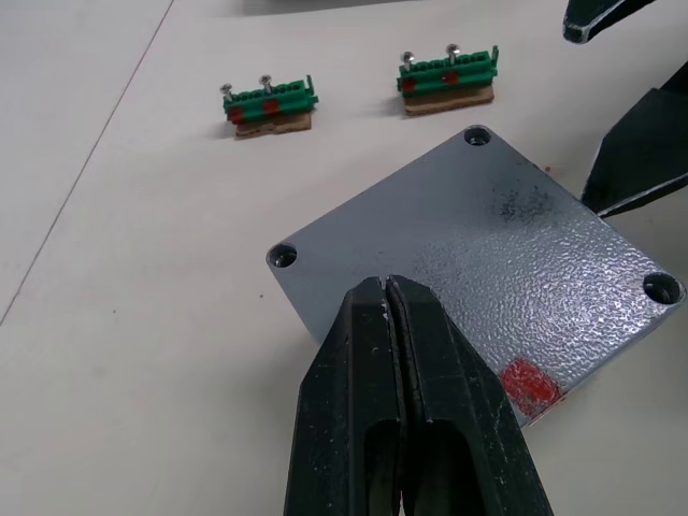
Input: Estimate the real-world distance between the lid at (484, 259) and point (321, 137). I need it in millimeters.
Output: Estimated: 137mm.
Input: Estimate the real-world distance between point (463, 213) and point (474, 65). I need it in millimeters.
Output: Estimated: 129mm.
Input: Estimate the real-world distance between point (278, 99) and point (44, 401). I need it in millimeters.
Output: Estimated: 171mm.
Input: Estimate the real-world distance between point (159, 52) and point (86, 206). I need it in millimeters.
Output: Estimated: 133mm.
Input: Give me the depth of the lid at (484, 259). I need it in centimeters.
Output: About 11.0cm from the camera.
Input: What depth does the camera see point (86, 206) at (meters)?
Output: It's about 0.222m away.
